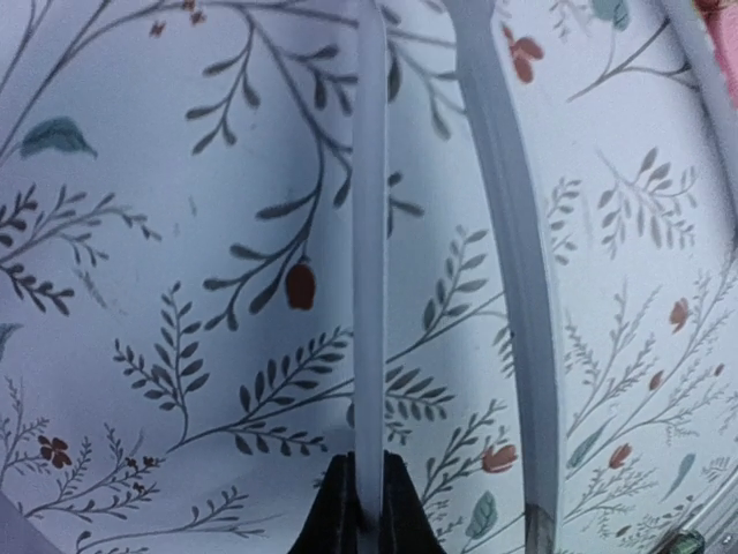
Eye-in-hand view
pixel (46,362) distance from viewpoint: 8.6 centimetres
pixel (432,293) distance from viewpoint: 9.5 centimetres
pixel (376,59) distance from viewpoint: 8.3 centimetres
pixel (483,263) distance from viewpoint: 9.5 centimetres
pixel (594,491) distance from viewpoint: 11.8 centimetres
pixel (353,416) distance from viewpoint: 9.9 centimetres
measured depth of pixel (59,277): 8.3 centimetres
